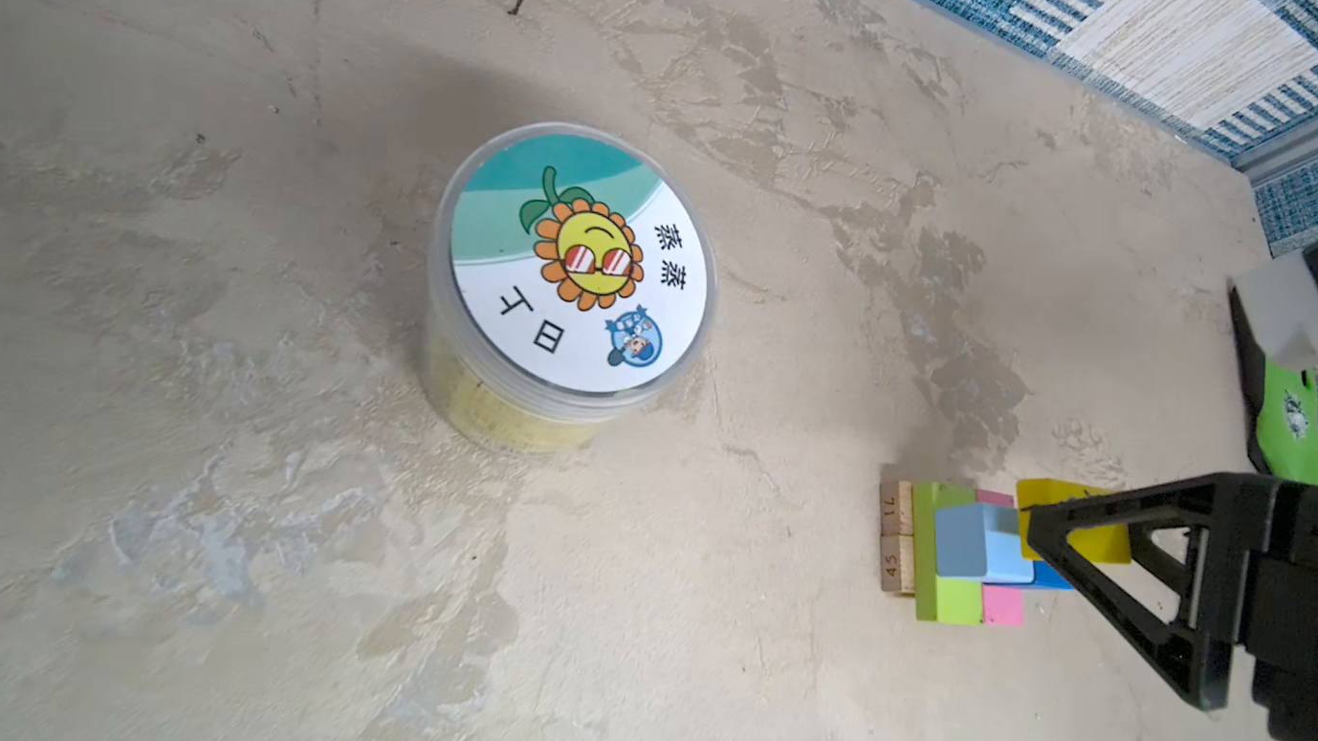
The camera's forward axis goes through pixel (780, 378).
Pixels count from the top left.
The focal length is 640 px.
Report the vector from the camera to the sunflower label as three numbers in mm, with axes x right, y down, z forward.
(-53, -43, 188)

